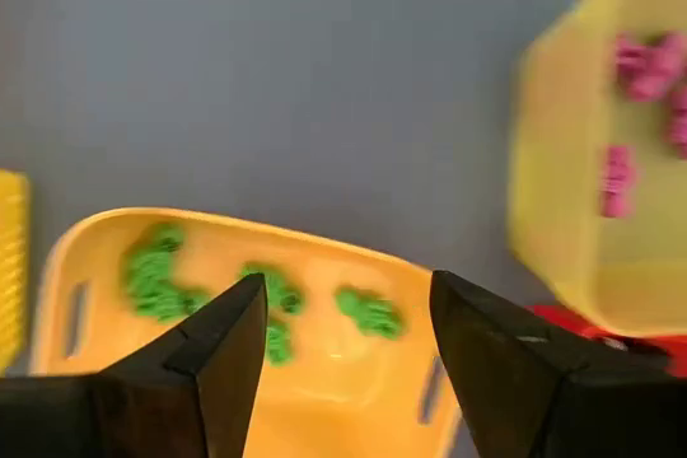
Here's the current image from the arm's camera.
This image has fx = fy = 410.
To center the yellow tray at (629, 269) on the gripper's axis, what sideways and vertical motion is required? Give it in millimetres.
149 millimetres right; 35 millimetres down
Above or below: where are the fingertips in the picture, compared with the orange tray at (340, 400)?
above
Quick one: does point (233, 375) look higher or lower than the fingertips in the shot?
lower
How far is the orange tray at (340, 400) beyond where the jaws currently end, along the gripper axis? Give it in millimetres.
69 millimetres
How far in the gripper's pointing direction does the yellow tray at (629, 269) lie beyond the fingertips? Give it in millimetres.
89 millimetres
